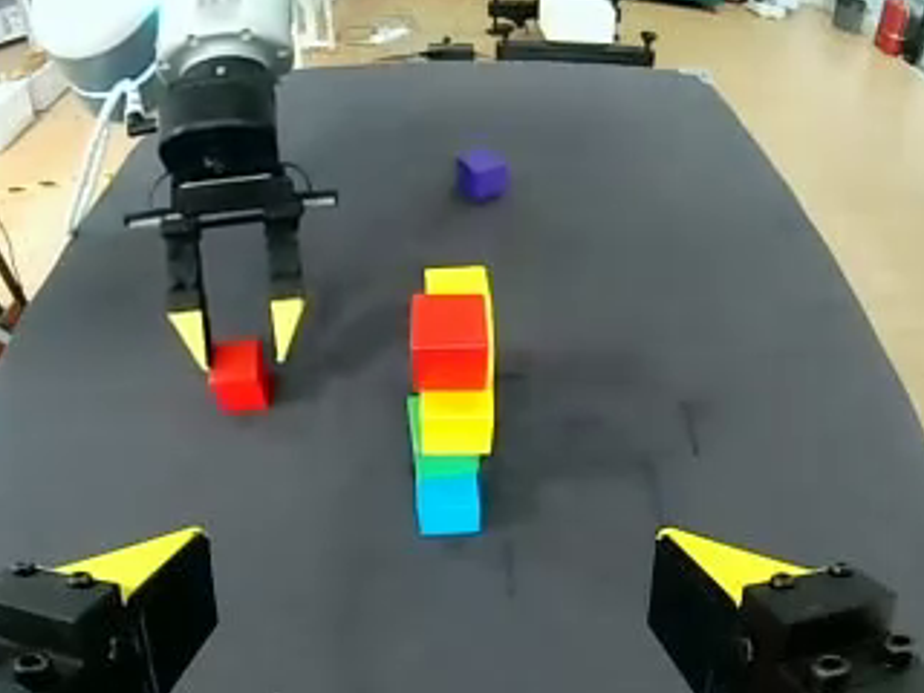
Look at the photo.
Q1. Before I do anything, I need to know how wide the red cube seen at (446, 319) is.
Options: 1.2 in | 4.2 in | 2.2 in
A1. 1.2 in

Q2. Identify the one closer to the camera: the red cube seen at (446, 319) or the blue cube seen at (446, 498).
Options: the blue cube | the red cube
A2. the red cube

